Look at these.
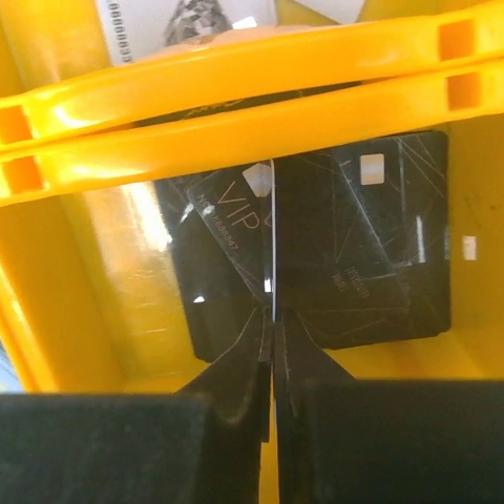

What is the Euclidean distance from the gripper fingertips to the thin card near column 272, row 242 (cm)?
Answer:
3.5 centimeters
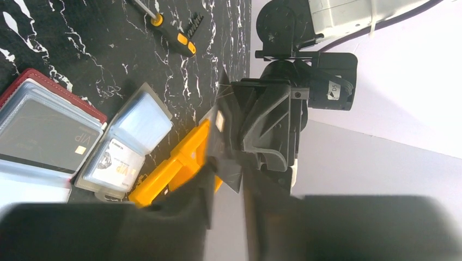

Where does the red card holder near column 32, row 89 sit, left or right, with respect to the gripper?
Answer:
left
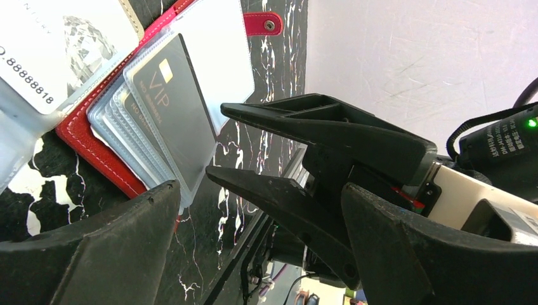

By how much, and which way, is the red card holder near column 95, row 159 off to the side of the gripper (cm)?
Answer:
7.4 centimeters to the left
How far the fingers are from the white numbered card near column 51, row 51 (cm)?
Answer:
10.6 centimeters
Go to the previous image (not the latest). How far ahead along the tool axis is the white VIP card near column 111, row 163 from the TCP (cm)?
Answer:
9.0 centimeters
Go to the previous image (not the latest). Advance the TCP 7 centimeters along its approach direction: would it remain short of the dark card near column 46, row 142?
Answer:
no
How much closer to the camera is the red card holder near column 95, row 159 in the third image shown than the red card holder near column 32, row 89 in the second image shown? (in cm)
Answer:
7.3 centimeters
